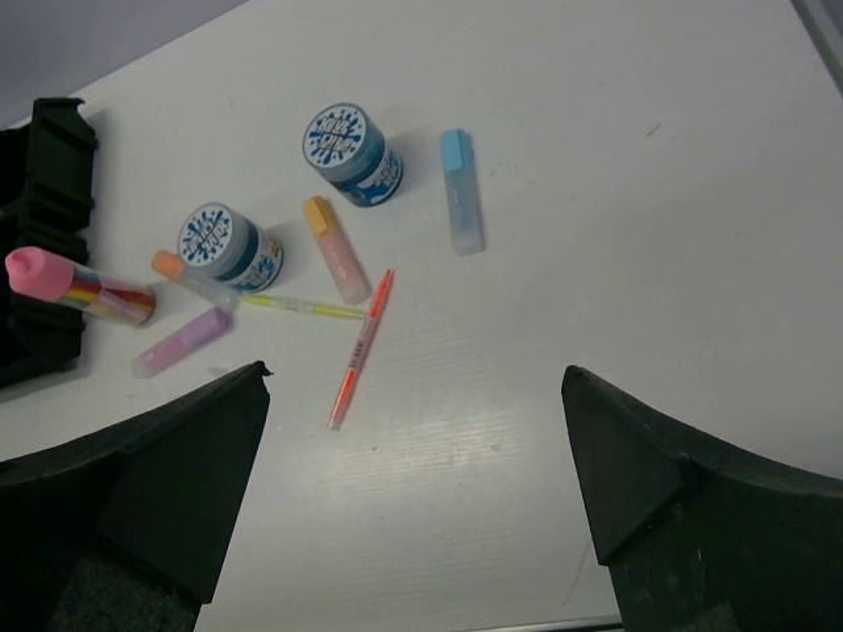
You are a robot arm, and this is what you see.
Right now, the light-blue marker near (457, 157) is 332 mm from the gripper tips.
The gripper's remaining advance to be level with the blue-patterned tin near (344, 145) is 292 mm.
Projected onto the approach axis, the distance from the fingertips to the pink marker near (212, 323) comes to 223 mm.
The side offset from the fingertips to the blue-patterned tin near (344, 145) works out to 68 mm left.
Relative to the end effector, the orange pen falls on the left.
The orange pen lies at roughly 441 mm from the camera.
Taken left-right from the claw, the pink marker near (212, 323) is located 204 mm left.
